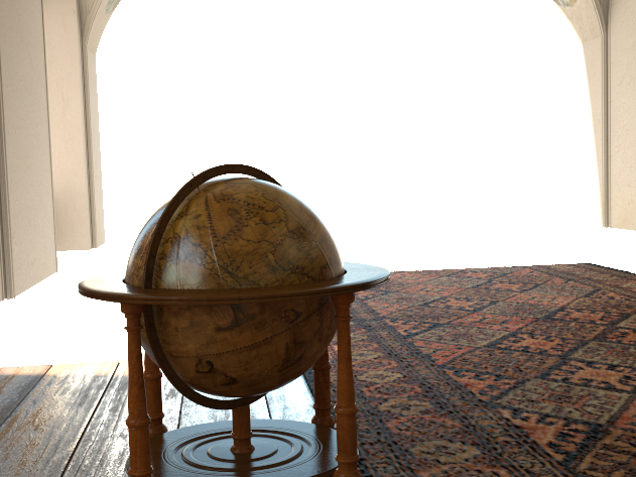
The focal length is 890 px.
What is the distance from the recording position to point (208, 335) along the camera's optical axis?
3.29 metres

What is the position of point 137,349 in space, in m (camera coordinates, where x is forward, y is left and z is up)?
(3.27, 0.67, -0.41)

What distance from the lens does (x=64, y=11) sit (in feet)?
58.6

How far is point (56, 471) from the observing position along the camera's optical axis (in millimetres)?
4272

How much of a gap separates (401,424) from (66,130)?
1464 centimetres

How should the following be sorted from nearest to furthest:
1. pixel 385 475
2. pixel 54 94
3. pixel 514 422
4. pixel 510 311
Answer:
pixel 385 475 < pixel 514 422 < pixel 510 311 < pixel 54 94

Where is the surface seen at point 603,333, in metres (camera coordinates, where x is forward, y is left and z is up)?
(7.30, -2.31, -0.77)

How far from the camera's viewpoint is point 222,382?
3430mm

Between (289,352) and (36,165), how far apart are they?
33.4 ft

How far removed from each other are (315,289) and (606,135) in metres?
17.9

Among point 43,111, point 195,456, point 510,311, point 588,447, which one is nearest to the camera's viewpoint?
point 195,456

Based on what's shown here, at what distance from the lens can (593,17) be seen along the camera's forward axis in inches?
778

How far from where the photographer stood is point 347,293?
3328 millimetres

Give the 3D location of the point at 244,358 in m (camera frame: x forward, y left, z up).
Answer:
(3.34, 0.28, -0.45)

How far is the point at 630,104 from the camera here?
61.2 feet

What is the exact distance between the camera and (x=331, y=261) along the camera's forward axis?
351 centimetres

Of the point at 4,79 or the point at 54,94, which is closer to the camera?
the point at 4,79

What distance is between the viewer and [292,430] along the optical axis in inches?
159

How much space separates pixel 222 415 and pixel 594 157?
1679cm

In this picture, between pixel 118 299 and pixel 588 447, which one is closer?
pixel 118 299

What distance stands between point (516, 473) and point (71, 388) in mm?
3237

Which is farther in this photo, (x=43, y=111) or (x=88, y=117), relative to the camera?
(x=88, y=117)

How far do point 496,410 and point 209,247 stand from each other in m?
2.42
